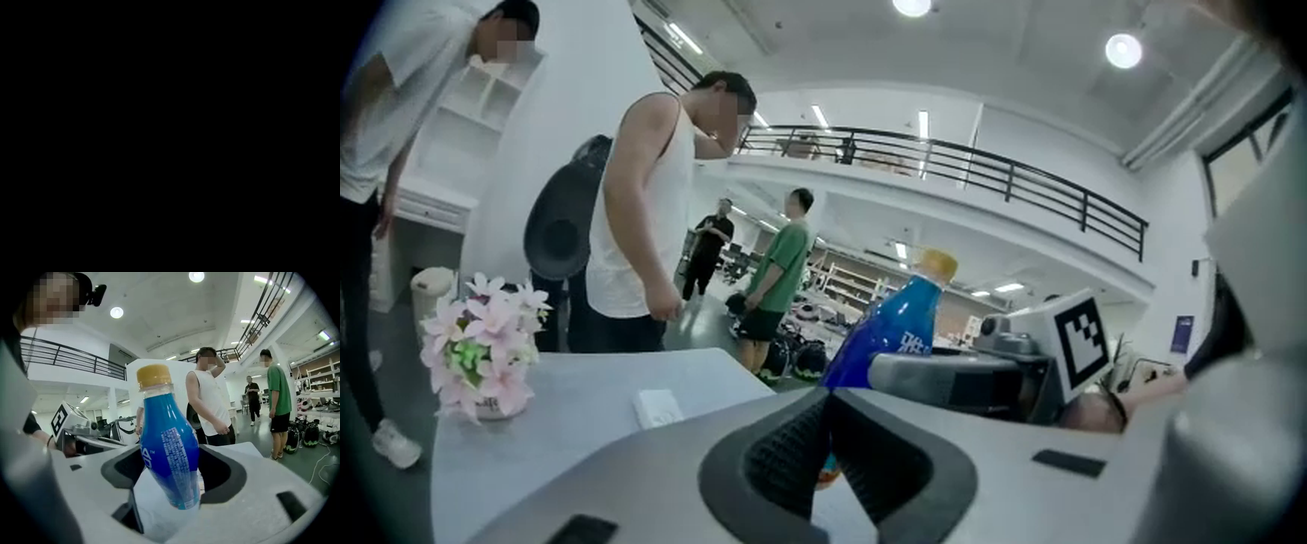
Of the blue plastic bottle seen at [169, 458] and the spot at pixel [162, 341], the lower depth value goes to the blue plastic bottle seen at [169, 458].
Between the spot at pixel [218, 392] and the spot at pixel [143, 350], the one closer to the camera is the spot at pixel [218, 392].
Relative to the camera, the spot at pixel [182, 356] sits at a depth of 6.8 meters.
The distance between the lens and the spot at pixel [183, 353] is 6.7 meters.
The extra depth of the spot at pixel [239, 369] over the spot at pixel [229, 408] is 1.3 meters.
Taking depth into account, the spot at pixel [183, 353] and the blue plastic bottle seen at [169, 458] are 8.3 meters apart.
